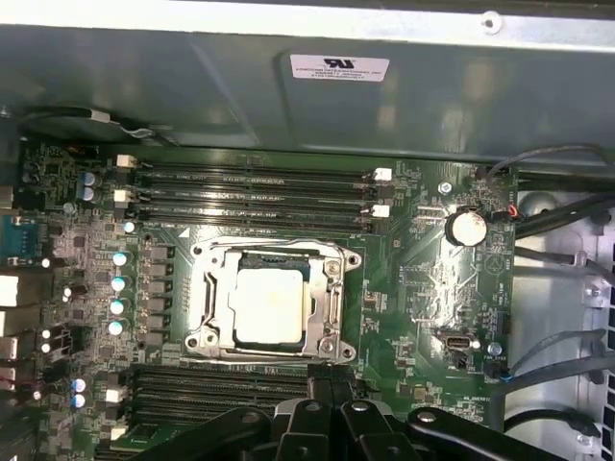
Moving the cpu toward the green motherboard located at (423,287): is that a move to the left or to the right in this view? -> right
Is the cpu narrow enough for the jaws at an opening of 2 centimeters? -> nope
